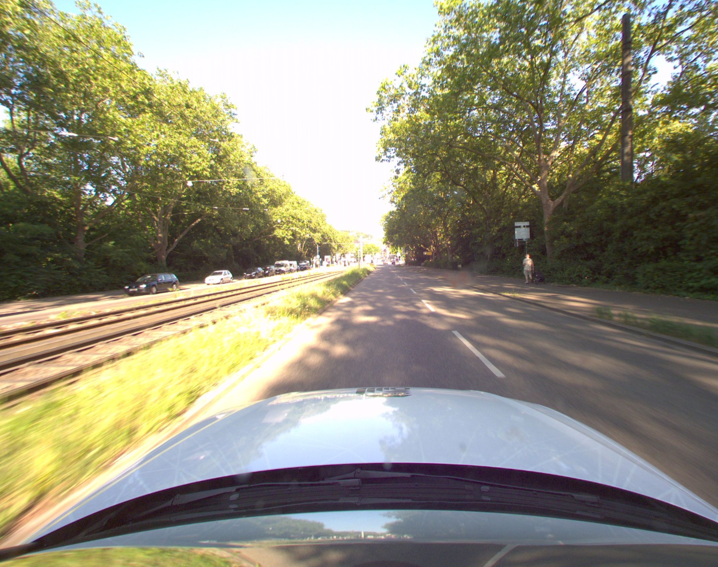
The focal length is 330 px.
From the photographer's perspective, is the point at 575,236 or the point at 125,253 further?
the point at 125,253

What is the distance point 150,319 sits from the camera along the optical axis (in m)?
9.50

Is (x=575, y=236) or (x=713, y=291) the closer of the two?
(x=713, y=291)

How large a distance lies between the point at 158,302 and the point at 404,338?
1254cm

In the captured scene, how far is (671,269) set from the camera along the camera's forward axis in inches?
415

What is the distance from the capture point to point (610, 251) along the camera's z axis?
1331cm

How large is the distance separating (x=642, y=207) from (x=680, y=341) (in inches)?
332

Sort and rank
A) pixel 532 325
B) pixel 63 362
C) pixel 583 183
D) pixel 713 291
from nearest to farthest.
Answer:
pixel 63 362 → pixel 532 325 → pixel 713 291 → pixel 583 183

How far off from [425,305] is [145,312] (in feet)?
29.0

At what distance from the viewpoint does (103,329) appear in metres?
7.99

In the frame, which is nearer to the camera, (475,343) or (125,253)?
(475,343)

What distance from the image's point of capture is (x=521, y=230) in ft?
73.0

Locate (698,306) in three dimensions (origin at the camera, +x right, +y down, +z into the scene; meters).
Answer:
(8.69, 0.59, 7.99)

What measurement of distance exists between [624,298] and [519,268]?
42.7 ft

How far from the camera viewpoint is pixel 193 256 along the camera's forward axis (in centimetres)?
4353

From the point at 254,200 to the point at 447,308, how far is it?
1425 inches

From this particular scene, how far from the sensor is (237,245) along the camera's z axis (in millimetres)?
57811

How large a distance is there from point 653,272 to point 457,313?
7627 mm

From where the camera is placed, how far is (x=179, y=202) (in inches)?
1641

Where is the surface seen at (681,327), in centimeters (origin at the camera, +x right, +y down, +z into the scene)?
(582, 78, 567)

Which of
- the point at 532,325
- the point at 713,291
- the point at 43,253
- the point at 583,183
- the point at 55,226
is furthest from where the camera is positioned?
the point at 55,226

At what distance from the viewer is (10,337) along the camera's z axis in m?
8.41

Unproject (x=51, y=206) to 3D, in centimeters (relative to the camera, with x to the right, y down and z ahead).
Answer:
(-2018, -506, 2285)
